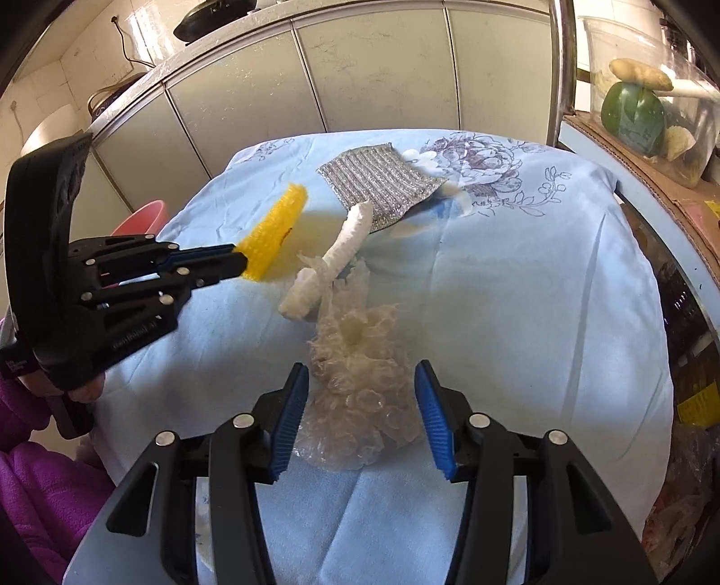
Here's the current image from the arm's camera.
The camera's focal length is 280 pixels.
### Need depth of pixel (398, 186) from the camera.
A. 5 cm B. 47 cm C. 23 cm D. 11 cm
C

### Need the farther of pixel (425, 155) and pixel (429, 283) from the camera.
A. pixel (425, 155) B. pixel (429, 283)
A

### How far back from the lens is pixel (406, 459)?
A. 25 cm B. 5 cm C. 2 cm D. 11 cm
D

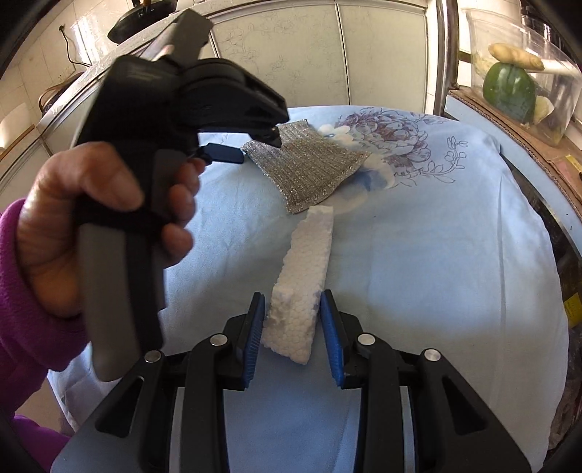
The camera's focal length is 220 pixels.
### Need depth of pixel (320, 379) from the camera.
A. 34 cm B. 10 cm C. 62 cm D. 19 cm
B

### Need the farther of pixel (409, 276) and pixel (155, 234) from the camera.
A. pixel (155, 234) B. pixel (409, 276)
B

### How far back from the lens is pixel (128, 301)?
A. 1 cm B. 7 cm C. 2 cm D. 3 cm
B

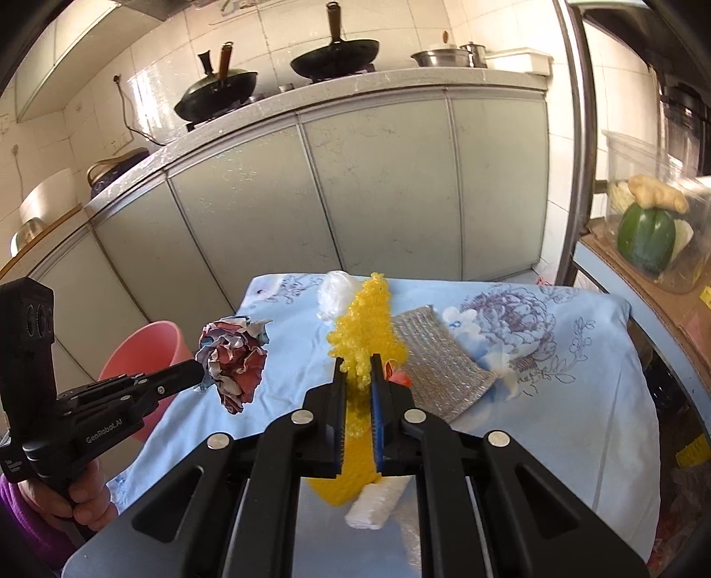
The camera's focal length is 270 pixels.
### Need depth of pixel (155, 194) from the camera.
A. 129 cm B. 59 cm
B

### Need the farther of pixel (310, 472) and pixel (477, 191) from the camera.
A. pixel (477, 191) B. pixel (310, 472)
A

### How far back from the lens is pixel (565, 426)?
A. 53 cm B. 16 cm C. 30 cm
B

